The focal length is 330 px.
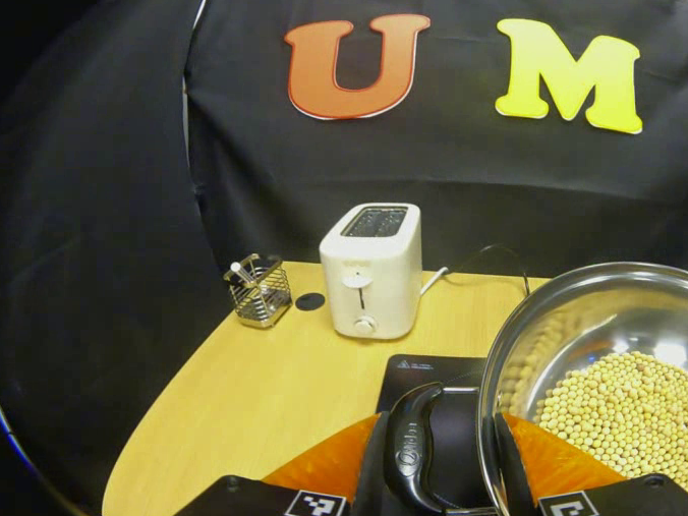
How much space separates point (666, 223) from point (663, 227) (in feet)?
0.049

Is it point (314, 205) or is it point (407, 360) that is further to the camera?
point (314, 205)

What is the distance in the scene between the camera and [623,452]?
0.113 meters

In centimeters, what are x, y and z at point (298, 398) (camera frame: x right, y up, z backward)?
(-6.6, -18.6, -35.9)

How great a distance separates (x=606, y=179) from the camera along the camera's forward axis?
1.708 feet

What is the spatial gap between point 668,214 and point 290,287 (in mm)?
874

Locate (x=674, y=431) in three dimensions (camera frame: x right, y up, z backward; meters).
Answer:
(0.214, -0.141, -0.104)

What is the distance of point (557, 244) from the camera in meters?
0.617

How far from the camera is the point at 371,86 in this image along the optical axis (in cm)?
58.8

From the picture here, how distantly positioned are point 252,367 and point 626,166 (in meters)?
0.840

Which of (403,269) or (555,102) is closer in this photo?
(403,269)

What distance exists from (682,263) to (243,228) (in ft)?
3.692

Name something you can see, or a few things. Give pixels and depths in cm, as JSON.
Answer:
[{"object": "toaster", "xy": [371, 270], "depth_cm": 39.3}, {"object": "induction cooktop", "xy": [422, 374], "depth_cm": 32.8}, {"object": "pot", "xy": [670, 312], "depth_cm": 15.6}]

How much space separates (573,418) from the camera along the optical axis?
150mm

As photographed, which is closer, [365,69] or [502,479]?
[502,479]

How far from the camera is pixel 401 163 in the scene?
647 millimetres

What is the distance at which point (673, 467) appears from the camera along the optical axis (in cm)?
8.0

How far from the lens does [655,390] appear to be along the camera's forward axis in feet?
0.450
